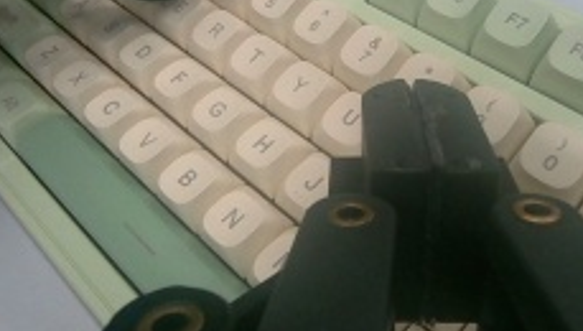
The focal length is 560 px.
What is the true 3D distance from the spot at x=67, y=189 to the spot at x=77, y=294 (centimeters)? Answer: Measured point to point, the spot at x=67, y=189 and the spot at x=77, y=294 are 2.9 centimeters apart.
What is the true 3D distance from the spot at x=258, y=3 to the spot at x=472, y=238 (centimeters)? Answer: Measured point to point, the spot at x=258, y=3 and the spot at x=472, y=238 are 11.8 centimeters apart.
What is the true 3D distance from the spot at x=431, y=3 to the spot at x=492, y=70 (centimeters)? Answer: Measured point to point, the spot at x=431, y=3 and the spot at x=492, y=70 are 2.5 centimeters apart.
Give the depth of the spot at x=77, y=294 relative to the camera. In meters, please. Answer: The depth of the spot at x=77, y=294 is 0.162 meters.
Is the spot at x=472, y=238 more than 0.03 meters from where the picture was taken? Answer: yes
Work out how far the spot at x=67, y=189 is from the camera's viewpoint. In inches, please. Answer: Along the camera's viewing axis, the spot at x=67, y=189 is 6.4 inches out.
